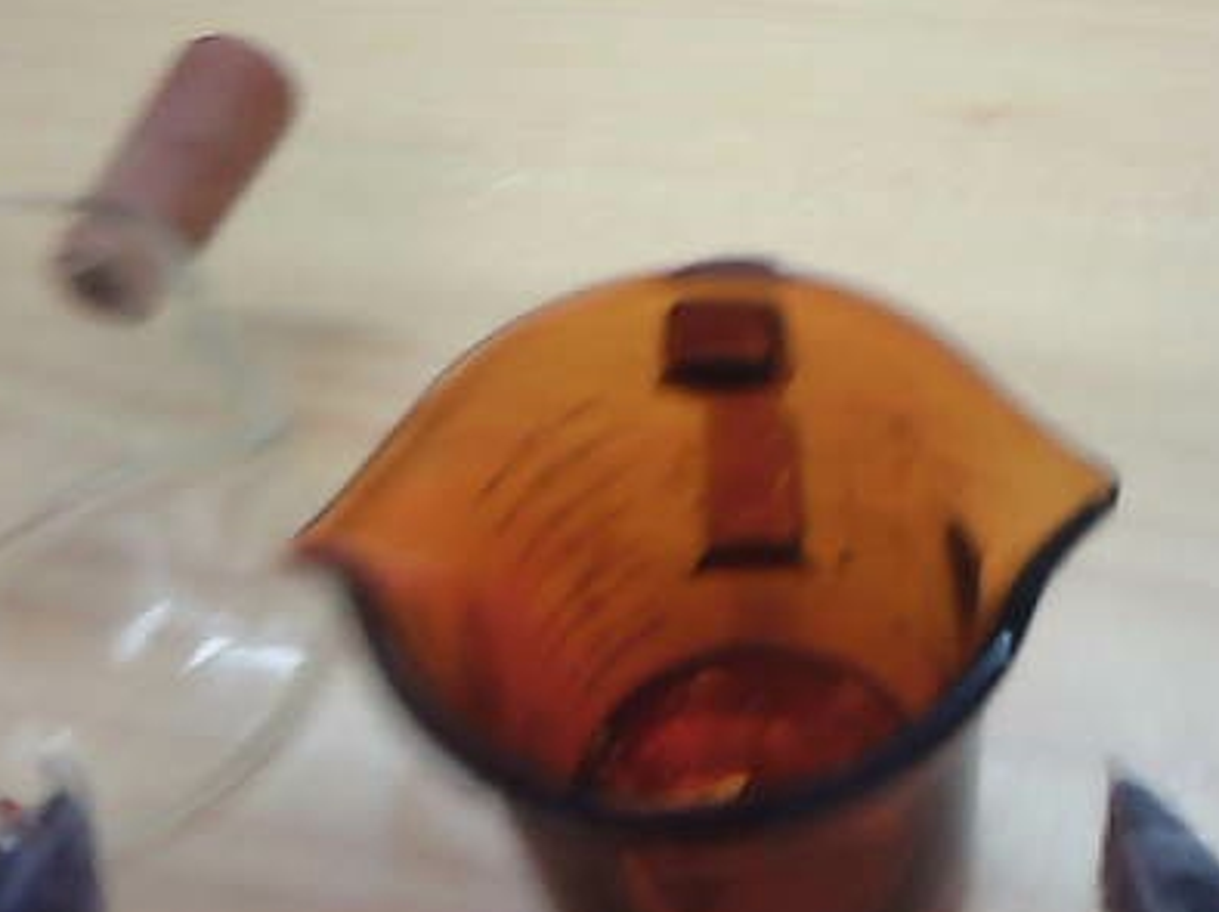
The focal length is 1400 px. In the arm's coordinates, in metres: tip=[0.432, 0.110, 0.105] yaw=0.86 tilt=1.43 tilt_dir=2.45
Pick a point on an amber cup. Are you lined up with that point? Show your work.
Amber cup: at (697, 558)
Spot straight below the gripper: (612, 848)
Error right in the image ~ -0.001 m
Error up in the image ~ 0.056 m
Image right, in the arm's axes = (cos(yaw), sin(yaw)) = (cos(0.86), sin(0.86)) = (0.652, 0.758)
Image up, in the arm's axes = (-sin(yaw), cos(yaw)) = (-0.758, 0.652)
Move = error right * image right + error up * image up = -0.001 * (0.652, 0.758) + 0.056 * (-0.758, 0.652) = (-0.043, 0.036) m
New position = tip + move = (0.432, 0.110) + (-0.043, 0.036) = (0.389, 0.146) m
Distance to move = sqrt((-0.043)**2 + 0.036**2) = 0.056 m
Lined up (within 0.02 m)? 0.056 >= 0.02, so no
